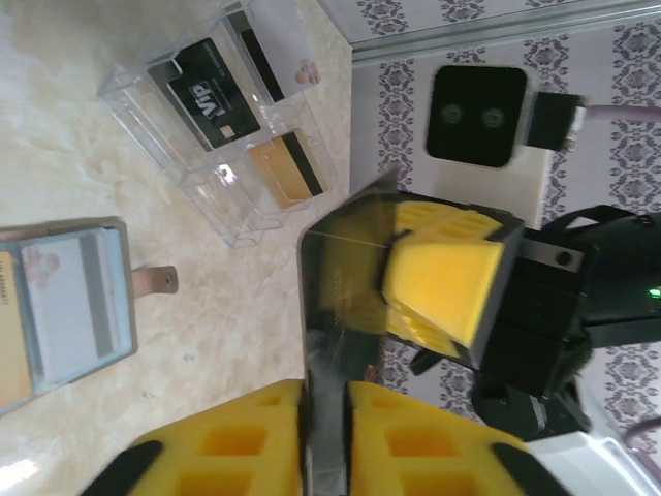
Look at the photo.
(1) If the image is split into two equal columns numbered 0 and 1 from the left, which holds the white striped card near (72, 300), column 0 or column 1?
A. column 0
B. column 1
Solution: A
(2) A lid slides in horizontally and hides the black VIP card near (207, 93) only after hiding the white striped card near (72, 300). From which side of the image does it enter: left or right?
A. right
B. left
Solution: B
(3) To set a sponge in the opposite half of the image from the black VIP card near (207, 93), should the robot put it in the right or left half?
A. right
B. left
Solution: A
